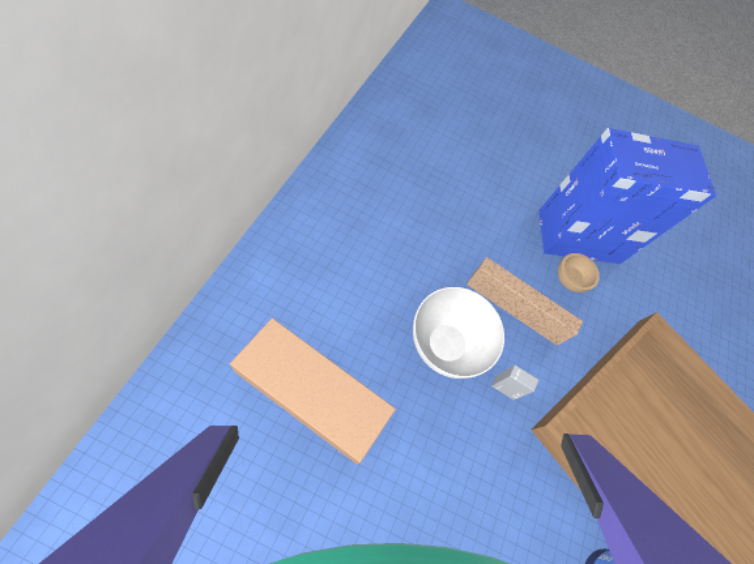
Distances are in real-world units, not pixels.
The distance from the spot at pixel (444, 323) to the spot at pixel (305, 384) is 186 mm.
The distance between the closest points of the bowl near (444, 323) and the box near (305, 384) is 58 mm.
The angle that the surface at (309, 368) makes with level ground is 0°.
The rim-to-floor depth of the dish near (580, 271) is 21 mm.
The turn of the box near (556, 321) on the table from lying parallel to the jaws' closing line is 32°.
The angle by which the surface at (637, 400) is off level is 0°.
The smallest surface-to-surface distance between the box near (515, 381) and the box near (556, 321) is 82 mm.
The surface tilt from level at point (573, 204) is 90°.
